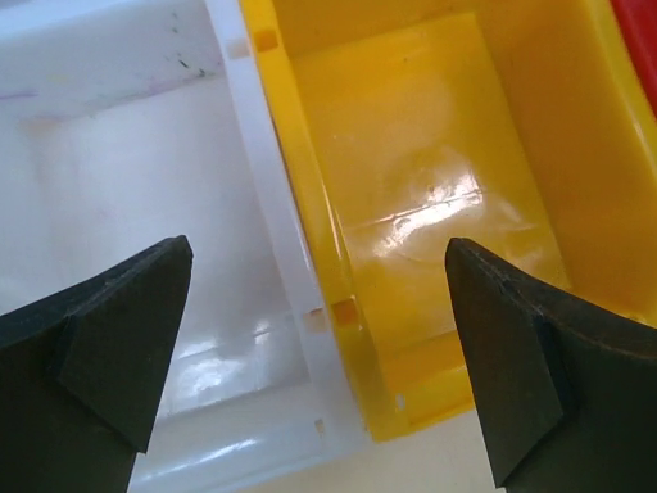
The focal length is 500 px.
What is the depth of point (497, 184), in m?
0.224
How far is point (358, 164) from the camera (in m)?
0.223
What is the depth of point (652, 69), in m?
0.158
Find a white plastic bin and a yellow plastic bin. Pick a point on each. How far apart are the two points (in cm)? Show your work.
White plastic bin: at (98, 127), depth ≈ 21.9 cm
Yellow plastic bin: at (454, 94), depth ≈ 22.8 cm
Gap across the image ≈ 15.9 cm
Depth gap = 22.8 - 21.9 = 0.9 cm
Straight-line distance = √(gap across the image² + depth gap²) = √(15.9² + 0.9²) = 15.9 cm
